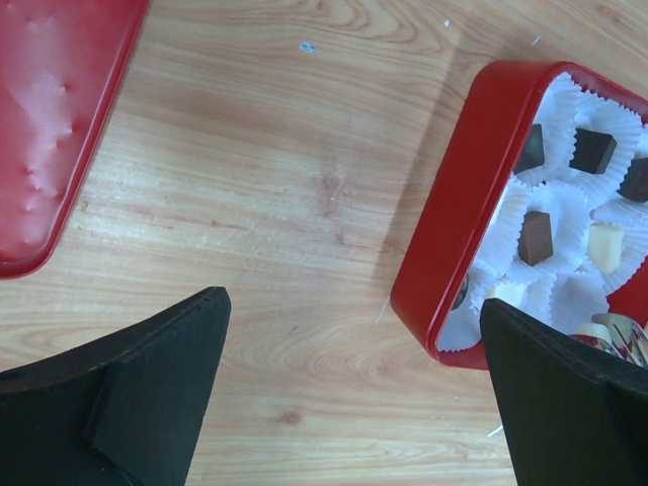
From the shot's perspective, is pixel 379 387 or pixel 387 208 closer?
pixel 387 208

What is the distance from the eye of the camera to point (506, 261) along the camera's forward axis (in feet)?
0.94

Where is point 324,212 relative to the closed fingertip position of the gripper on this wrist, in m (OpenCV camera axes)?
(-0.009, -0.039, 0.118)

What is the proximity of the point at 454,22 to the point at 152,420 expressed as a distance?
0.25 metres

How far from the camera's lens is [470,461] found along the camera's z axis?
0.40 meters

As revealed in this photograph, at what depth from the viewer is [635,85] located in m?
0.29

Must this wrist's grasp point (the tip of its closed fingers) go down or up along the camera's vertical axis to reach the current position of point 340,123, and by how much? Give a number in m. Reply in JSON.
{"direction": "up", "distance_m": 0.088}

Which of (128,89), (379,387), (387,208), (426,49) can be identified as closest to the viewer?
(128,89)

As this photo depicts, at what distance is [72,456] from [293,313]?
0.710ft

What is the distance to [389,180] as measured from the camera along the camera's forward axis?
0.27 m

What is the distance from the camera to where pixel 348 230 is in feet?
0.91

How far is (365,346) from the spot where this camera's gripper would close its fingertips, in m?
0.17

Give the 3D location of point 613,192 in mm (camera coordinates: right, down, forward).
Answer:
(203, -35, 291)

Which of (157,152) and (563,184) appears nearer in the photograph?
(157,152)

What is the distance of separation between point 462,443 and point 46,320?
34.1 centimetres

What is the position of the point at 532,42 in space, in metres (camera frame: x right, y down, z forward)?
(0.129, -0.125, 0.262)

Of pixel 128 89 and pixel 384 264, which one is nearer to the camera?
pixel 128 89

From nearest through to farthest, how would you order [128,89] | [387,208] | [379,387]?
[128,89] < [387,208] < [379,387]

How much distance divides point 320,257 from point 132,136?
0.12 meters

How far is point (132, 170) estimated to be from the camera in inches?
9.04

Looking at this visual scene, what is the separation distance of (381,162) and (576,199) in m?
0.14

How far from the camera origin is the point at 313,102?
0.24m

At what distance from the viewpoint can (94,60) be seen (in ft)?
0.68

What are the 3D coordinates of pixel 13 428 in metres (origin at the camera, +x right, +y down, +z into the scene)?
(-0.041, 0.024, 0.060)

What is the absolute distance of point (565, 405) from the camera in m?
0.09

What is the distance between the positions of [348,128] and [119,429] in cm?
20.2

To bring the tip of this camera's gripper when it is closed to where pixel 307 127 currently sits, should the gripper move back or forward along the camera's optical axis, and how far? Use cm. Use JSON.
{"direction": "forward", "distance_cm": 9.6}
